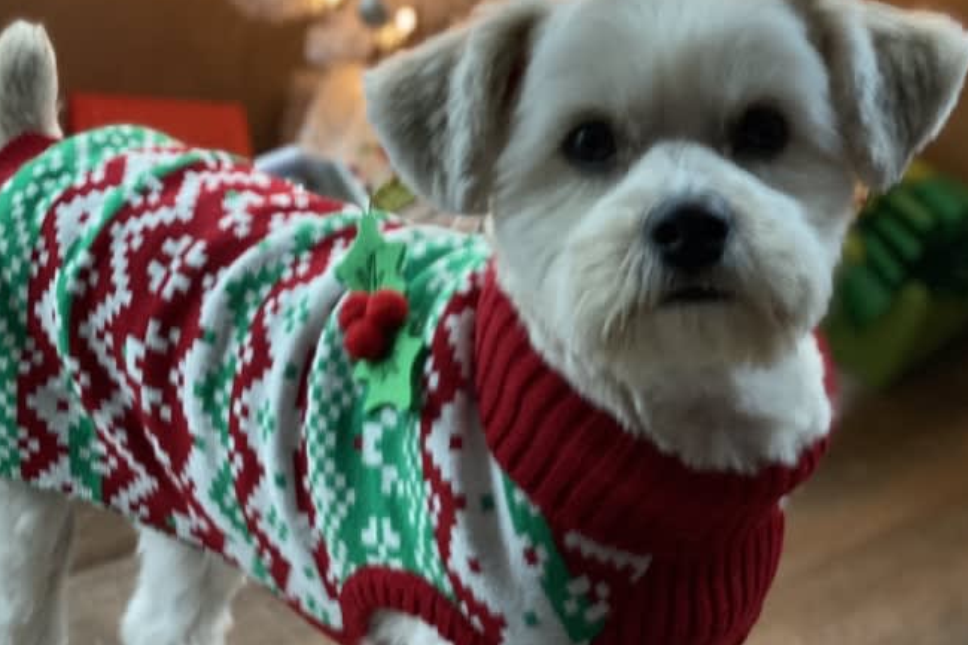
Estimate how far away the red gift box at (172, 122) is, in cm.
267.8
